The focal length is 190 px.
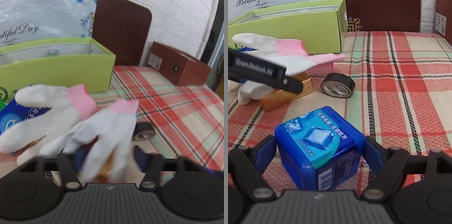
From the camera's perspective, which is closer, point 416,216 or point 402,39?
point 416,216

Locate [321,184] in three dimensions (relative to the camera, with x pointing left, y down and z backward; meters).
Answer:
(0.011, 0.047, -0.117)

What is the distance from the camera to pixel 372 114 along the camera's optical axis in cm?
23.8

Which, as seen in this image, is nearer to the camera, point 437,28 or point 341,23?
point 341,23

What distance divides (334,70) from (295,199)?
0.943 ft

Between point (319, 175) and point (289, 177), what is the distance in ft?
0.257

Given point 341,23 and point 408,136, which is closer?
point 408,136

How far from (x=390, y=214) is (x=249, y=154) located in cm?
7.8

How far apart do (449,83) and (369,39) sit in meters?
0.215

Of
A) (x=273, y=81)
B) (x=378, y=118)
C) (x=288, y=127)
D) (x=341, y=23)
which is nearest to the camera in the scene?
(x=288, y=127)

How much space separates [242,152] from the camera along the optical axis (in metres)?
0.085

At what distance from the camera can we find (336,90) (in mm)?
265

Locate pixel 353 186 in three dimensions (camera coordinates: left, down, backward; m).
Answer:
(-0.013, 0.068, -0.163)

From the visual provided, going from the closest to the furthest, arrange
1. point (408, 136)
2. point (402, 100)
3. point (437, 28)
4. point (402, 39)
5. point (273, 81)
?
1. point (273, 81)
2. point (408, 136)
3. point (402, 100)
4. point (402, 39)
5. point (437, 28)

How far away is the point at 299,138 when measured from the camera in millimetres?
117

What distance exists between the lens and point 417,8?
42.1cm

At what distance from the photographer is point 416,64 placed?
32.2 centimetres

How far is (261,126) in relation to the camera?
0.227 m

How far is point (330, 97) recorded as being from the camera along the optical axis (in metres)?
0.268

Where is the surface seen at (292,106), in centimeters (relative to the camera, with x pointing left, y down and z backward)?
(6.5, -0.7, -25.6)

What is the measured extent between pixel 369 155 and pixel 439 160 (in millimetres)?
45

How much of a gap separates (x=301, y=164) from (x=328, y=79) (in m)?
0.172

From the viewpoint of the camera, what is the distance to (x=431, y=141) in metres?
0.197
